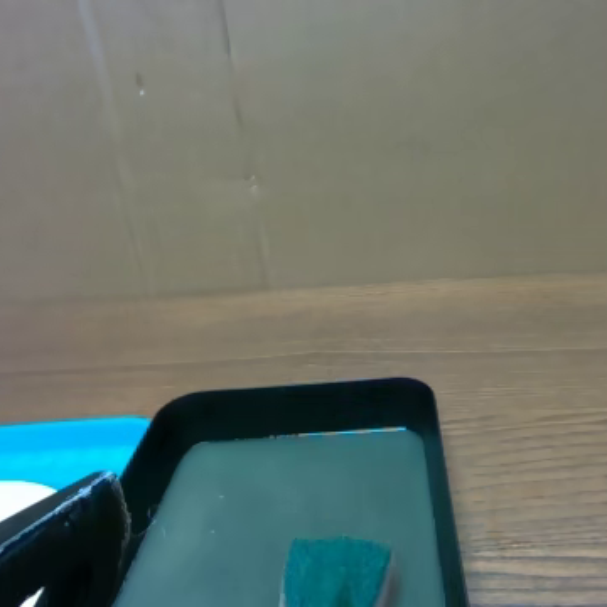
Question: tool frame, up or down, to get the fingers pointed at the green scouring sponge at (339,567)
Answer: Down

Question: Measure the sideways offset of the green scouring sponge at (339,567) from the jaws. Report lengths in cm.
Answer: Left: 2.2 cm

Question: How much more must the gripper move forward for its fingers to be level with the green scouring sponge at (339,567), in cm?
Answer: Roughly 11.2 cm

